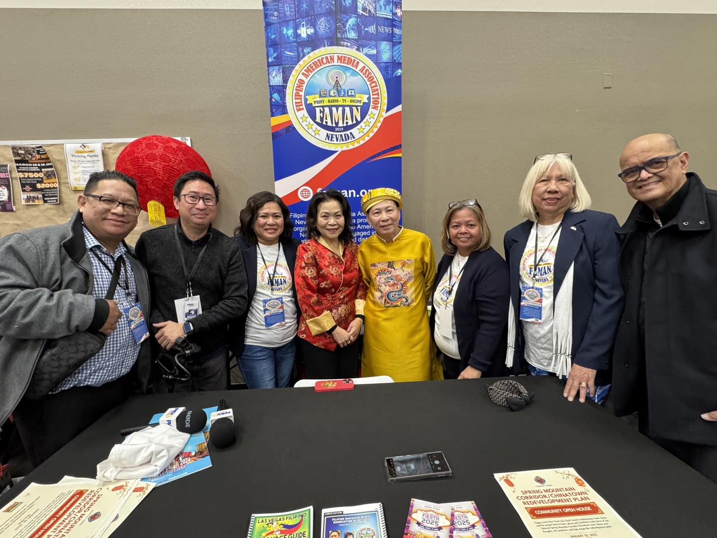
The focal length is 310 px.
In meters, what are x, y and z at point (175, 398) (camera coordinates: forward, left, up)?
(1.26, 0.73, -0.52)

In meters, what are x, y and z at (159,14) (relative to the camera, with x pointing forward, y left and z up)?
(2.49, 1.58, 2.01)

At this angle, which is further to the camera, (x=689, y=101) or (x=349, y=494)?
(x=689, y=101)

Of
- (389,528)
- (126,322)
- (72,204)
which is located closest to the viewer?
(389,528)

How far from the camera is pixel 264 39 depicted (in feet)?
8.36

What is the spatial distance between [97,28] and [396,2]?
2.34m

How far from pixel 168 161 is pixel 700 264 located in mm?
2872

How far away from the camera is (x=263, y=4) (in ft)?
7.06

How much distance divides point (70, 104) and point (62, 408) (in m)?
2.63

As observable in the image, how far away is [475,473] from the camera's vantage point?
844mm

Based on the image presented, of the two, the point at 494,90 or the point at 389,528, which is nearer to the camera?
the point at 389,528

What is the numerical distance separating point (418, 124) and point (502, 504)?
2.71 meters

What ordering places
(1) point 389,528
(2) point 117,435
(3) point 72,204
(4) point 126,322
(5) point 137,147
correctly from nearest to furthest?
(1) point 389,528 → (2) point 117,435 → (4) point 126,322 → (5) point 137,147 → (3) point 72,204

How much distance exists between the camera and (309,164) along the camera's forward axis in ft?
7.68

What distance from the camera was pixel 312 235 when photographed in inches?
80.8

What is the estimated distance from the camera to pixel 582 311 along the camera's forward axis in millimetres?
1441

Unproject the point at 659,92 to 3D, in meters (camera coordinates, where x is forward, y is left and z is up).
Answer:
(2.79, -2.67, 1.56)

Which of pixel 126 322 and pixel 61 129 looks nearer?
pixel 126 322

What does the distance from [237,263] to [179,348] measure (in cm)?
55

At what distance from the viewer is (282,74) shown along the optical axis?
7.30 feet

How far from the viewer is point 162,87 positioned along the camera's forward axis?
102 inches

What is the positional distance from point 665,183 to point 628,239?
0.24 metres

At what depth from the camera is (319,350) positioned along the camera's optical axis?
1.96 meters
